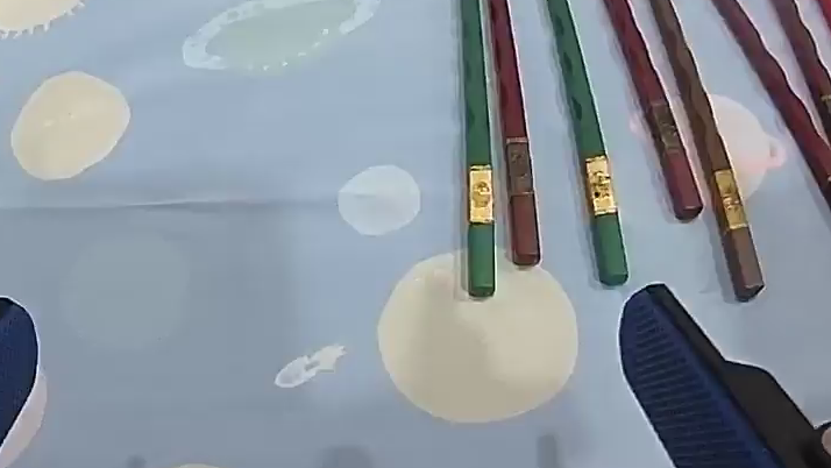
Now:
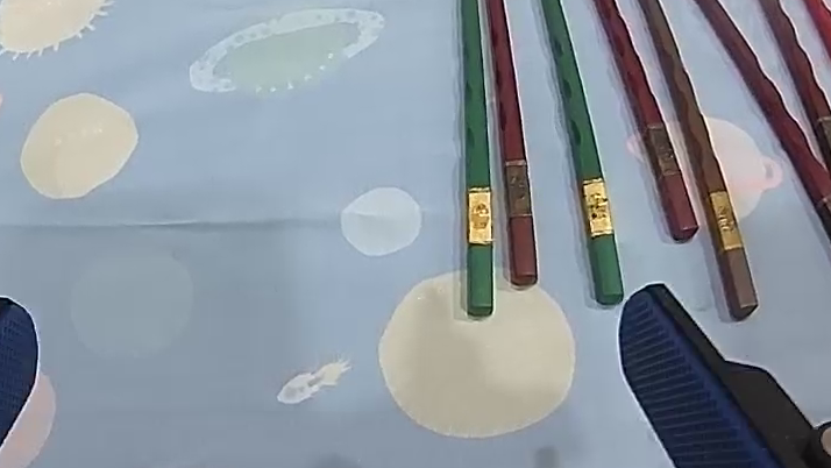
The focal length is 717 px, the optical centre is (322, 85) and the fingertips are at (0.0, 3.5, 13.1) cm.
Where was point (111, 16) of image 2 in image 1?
out of view
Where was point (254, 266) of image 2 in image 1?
[249, 247]
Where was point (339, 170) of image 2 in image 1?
[335, 150]
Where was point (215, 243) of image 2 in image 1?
[210, 224]
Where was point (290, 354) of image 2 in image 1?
[287, 338]
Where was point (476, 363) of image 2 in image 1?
[477, 346]
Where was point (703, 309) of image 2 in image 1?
[707, 292]
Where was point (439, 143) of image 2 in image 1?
[437, 121]
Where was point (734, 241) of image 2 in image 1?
[739, 221]
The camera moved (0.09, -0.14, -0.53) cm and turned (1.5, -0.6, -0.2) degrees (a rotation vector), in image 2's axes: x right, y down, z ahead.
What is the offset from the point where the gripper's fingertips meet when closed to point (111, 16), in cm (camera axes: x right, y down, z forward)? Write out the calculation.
Same point in image 1: out of view, so can't triangulate
Estimated depth ≈ 30.5 cm
Right of the camera ≈ -9.3 cm
Down from the camera ≈ -3.0 cm
From the fingertips = (right, down, depth) - fingertips = (-9.3, -3.0, 30.5) - (0.0, 3.5, 13.1) = (-9.3, -6.5, 17.4) cm
Would the fingertips close on that exact spot? no
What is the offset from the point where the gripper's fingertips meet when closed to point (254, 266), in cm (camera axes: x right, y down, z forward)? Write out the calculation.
Same point in image 1: (249, 247)
Lens distortion: small
Corrected for the turn = (249, 247) rotated by (-1.5, 0.6, 0.2) degrees = (256, 266)
Disparity in x = 256 - 254 = 2 px, too small to triangulate
Estimated depth ≈ 21.8 cm
Right of the camera = (x - centre x) * depth / focal length = (254 - 322) * 21.8 / 717 = -2.1 cm
Down from the camera = (y - centre y) * depth / focal length = (266 - 85) * 21.8 / 717 = 5.5 cm
From the fingertips = (right, down, depth) - fingertips = (-2.1, 5.5, 21.8) - (0.0, 3.5, 13.1) = (-2.1, 2.0, 8.7) cm
Would the fingertips close on that exact spot? no
